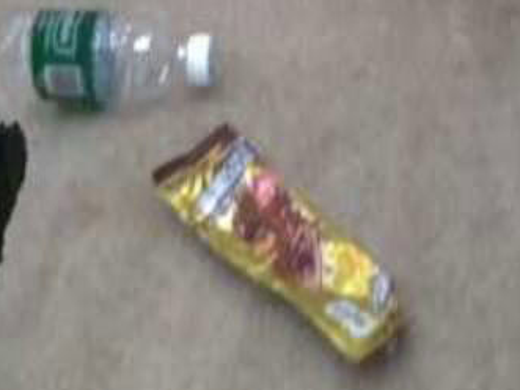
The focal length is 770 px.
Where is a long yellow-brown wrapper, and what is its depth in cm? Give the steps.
Pixel: (219, 186)
Edge pixels: (253, 279), (317, 210)
Apparent size = √((317 - 253)² + (279 - 210)²) = 94 px
Actual size ≈ 6.1 cm
Distance = focal length × actual size / apparent size = 770 × 6.1 / 94 = 50.0 cm
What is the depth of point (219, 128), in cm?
58.9
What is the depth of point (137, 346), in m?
0.499
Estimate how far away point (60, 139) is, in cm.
63.3
